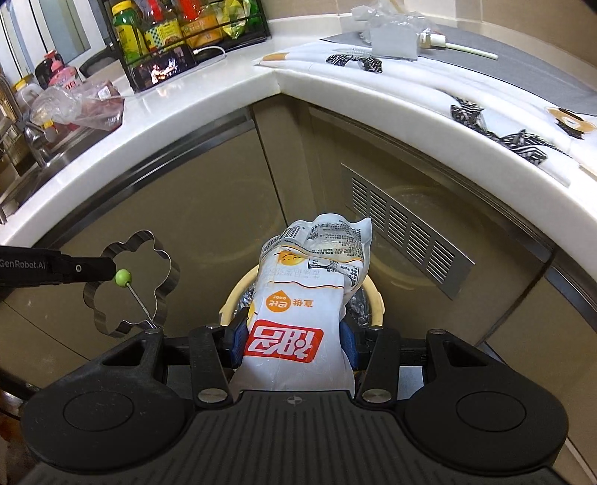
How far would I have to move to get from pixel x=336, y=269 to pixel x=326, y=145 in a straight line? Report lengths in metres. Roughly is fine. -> Around 0.30 m, point to point.
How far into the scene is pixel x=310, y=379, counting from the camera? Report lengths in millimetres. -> Close to 95 mm.
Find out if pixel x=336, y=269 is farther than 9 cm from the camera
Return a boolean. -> True
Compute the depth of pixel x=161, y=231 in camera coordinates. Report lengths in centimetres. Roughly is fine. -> I'd estimate 41 cm.
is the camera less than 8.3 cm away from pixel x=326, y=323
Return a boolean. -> False
